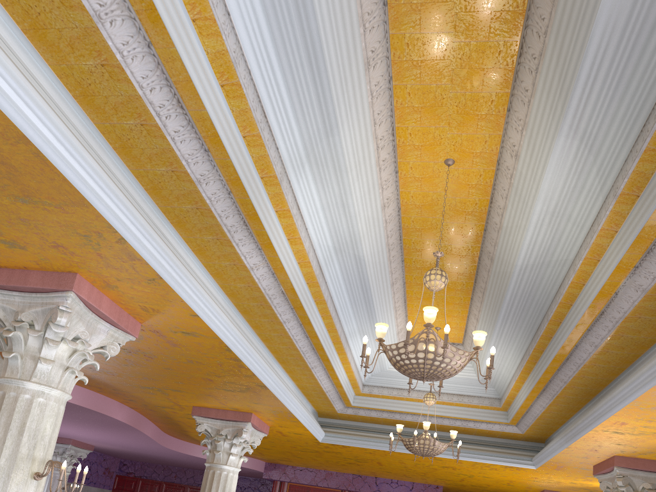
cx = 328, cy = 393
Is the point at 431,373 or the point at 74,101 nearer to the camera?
the point at 74,101

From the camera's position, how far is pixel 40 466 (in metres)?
4.55

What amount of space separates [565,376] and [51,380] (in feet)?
18.4

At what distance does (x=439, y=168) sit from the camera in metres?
5.07

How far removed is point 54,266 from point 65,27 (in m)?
1.97

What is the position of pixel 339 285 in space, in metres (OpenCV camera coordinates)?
(0.14, -1.27, 6.46)

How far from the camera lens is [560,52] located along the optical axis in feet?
11.1

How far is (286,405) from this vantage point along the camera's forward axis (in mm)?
8014

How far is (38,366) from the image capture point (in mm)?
4536

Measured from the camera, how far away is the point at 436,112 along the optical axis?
14.5 feet

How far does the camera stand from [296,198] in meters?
4.73

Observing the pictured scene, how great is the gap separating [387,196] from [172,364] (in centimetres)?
321

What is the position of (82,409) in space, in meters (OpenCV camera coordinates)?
(-4.15, 0.26, 9.27)

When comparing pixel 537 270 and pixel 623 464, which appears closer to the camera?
pixel 537 270

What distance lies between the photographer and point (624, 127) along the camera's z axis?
11.6 ft

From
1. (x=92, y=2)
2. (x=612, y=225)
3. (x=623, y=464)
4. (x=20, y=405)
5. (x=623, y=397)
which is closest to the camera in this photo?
(x=92, y=2)

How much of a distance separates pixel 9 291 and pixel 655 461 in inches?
319

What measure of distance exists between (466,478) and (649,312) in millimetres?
8292

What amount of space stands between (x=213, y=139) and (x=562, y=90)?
228cm

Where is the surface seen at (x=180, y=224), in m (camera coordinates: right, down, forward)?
(-1.21, -1.39, 4.50)

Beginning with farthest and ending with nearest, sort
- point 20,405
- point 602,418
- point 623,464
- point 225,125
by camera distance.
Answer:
point 623,464, point 602,418, point 20,405, point 225,125

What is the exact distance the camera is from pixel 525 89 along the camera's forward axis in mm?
3916

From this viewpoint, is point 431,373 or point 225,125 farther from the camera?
point 431,373
